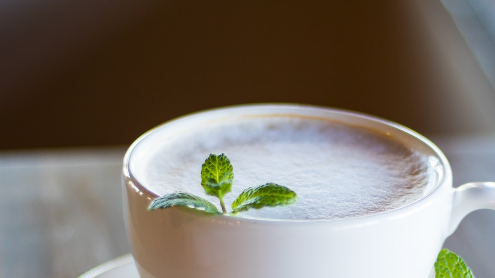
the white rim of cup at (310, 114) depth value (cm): 43.7
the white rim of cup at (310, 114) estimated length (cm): 10.9
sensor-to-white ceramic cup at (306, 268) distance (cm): 36.1
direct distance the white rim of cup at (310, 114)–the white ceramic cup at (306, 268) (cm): 9.4
